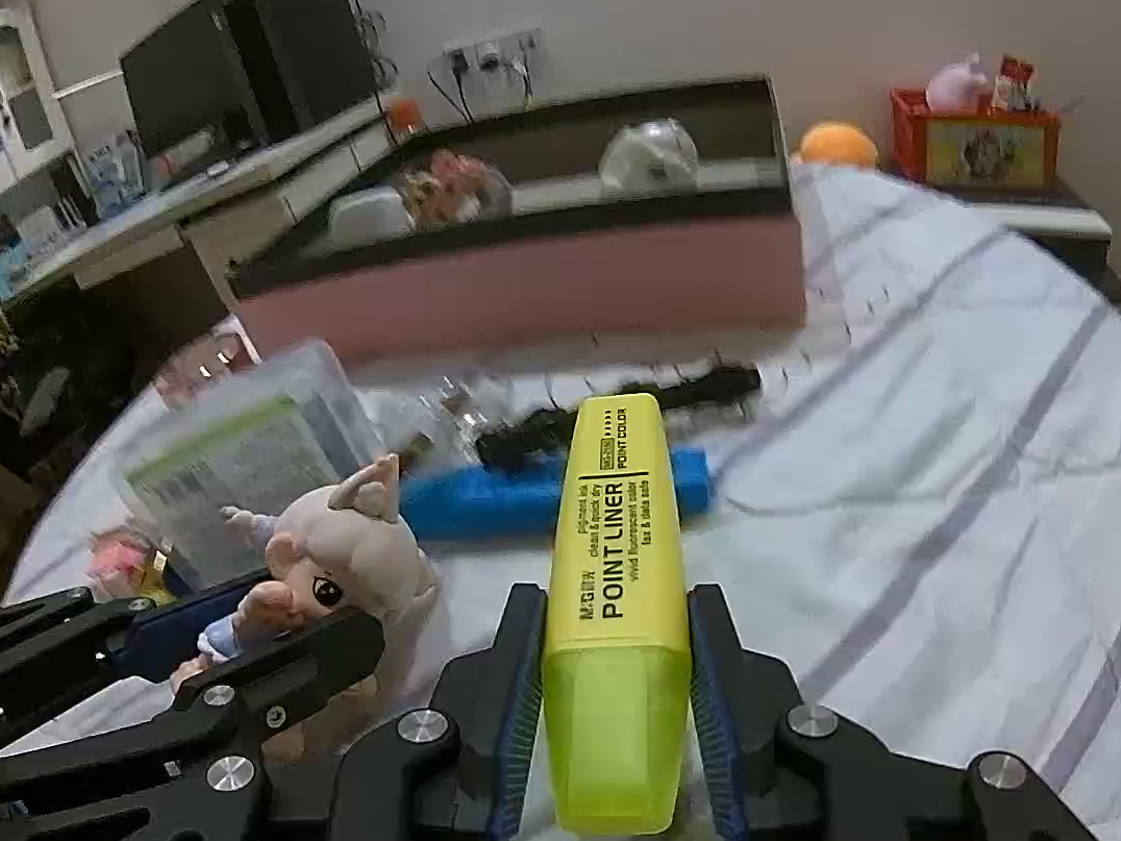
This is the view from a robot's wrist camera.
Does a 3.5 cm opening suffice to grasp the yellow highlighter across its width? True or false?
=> true
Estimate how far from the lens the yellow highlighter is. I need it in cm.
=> 10.3
